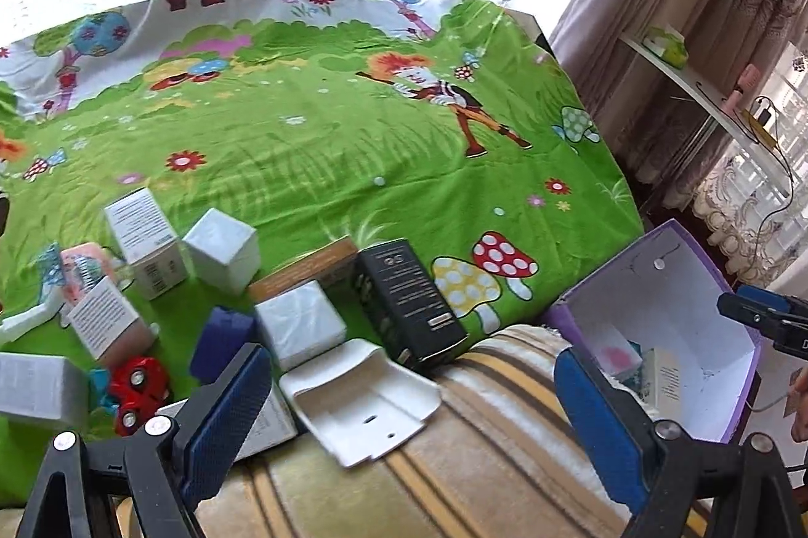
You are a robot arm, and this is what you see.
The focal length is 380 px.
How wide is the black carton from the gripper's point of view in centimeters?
5.0 cm

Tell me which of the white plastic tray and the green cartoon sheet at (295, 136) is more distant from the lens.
The green cartoon sheet

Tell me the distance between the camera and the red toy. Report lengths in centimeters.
15.9 cm

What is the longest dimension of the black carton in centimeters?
8.7 cm

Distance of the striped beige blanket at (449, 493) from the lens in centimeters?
13.9 cm

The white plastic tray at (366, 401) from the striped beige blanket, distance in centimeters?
7.7 cm

